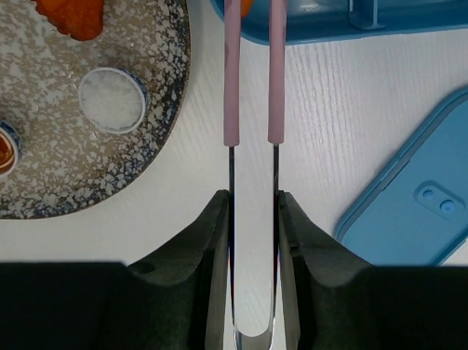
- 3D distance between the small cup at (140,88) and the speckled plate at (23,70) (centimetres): 8.6
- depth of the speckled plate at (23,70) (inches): 9.2
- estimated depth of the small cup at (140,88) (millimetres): 218
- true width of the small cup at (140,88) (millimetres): 42
